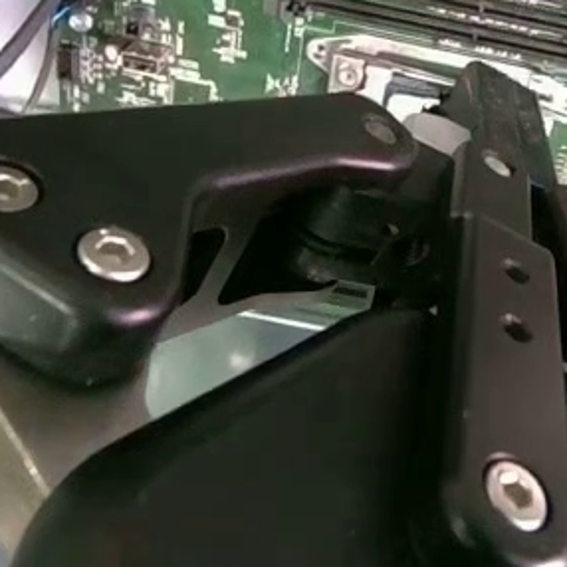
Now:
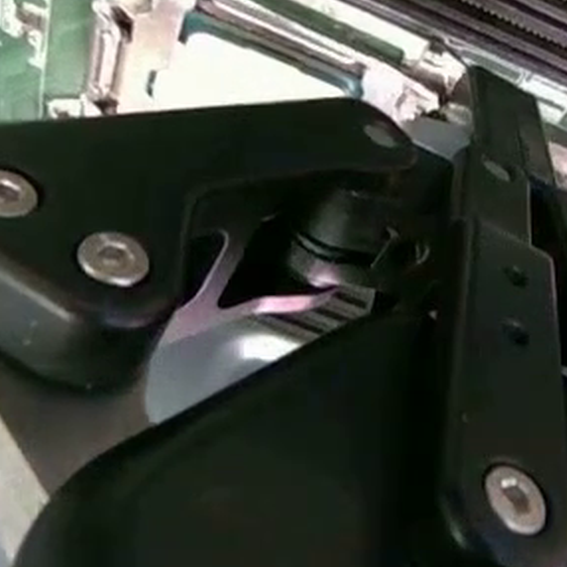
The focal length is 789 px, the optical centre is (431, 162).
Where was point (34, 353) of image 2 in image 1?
on the gripper
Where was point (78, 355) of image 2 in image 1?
on the gripper
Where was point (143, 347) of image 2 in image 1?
on the gripper
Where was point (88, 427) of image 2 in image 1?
on the gripper
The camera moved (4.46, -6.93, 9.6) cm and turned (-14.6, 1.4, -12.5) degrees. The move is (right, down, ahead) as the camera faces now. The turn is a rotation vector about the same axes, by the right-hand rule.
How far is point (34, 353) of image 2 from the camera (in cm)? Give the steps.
In image 1: it moves with the camera, so can't triangulate
Estimated depth: about 7.0 cm
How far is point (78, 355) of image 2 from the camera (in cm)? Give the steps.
In image 1: it moves with the camera, so can't triangulate
Estimated depth: about 7.0 cm
